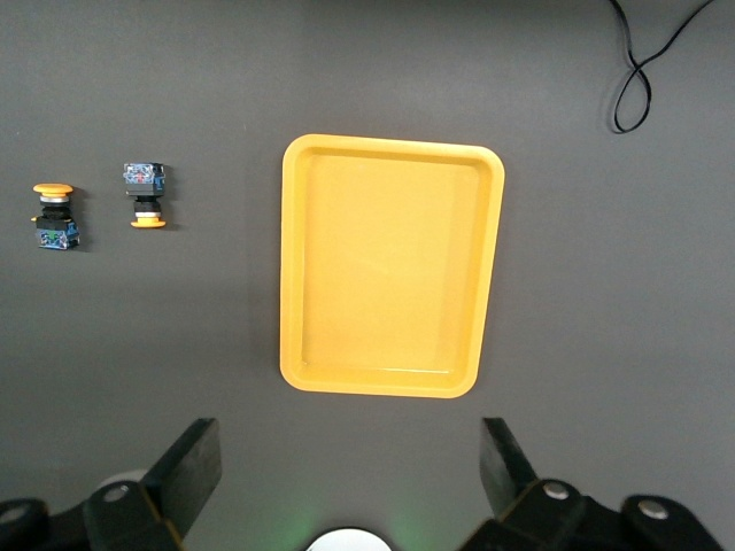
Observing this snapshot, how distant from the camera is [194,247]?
1.900 ft

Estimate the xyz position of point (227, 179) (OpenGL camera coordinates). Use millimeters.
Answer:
(-180, 123, -558)

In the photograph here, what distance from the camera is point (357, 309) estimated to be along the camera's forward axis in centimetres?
60.0

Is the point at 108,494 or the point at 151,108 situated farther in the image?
the point at 151,108

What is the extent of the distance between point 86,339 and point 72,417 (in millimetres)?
128

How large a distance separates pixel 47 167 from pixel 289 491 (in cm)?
55.8

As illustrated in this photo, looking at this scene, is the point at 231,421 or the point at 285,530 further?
the point at 285,530

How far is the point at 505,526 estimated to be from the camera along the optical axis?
89 mm

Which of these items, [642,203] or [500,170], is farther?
[642,203]

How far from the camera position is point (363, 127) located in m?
0.543

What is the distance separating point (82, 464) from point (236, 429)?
242 mm

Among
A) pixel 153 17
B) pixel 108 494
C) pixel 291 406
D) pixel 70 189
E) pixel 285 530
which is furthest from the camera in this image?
pixel 285 530

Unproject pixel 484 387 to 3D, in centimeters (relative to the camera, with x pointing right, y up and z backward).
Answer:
(16.2, -15.8, -63.4)

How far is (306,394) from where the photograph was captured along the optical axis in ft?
2.078

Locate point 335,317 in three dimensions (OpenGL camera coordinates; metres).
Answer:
(-0.047, -0.054, -0.602)

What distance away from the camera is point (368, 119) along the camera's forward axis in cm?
54.1

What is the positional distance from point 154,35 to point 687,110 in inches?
25.53

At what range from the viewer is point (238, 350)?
0.616 m

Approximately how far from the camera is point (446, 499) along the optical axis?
681 mm

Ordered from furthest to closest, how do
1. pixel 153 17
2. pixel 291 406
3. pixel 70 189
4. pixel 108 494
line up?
pixel 291 406 > pixel 70 189 > pixel 153 17 > pixel 108 494

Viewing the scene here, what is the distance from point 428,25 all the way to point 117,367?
60.7 cm

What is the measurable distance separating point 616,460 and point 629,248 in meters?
0.328

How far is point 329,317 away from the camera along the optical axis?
0.602 metres
